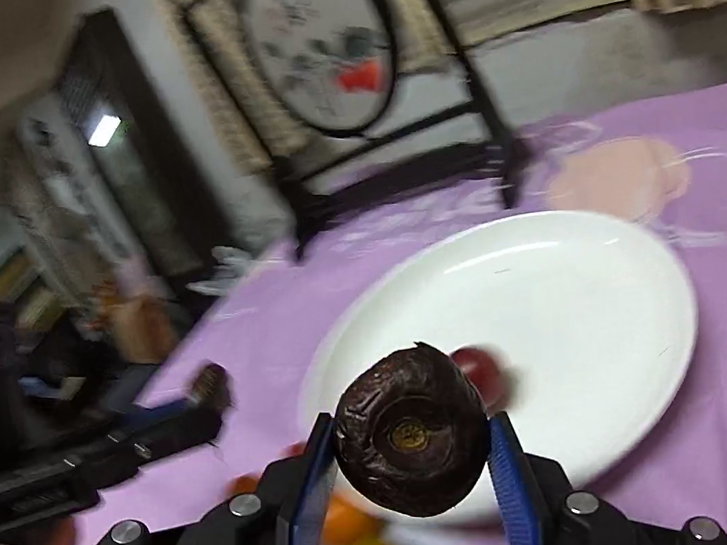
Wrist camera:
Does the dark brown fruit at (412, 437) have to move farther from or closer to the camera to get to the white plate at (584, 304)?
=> farther
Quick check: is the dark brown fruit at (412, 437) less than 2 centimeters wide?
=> No.
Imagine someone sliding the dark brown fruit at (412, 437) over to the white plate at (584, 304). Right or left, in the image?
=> right
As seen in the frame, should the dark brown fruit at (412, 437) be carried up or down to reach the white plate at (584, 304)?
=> up
